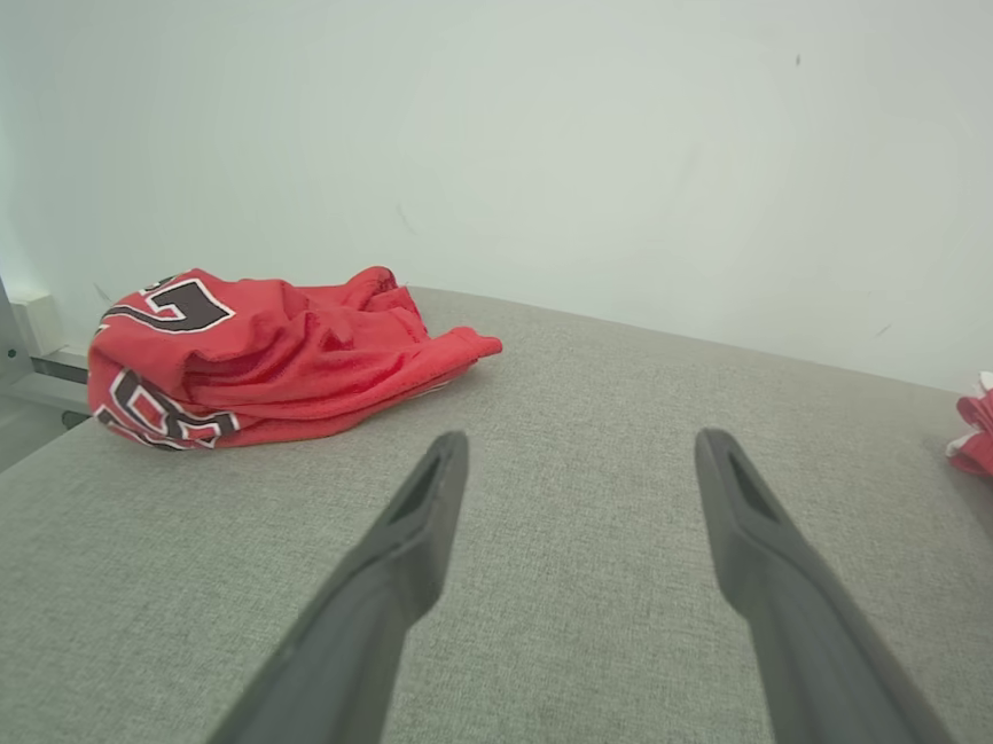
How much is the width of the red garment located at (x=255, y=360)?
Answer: 83 mm
